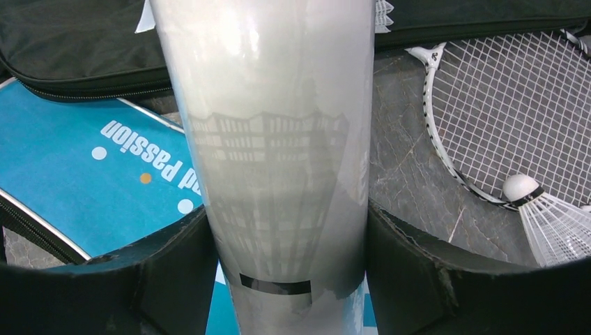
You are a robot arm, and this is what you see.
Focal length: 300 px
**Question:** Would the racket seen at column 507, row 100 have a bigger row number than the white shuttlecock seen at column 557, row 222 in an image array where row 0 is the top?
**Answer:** No.

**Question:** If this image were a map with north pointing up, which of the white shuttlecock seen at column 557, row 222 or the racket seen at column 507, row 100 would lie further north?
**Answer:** The racket.

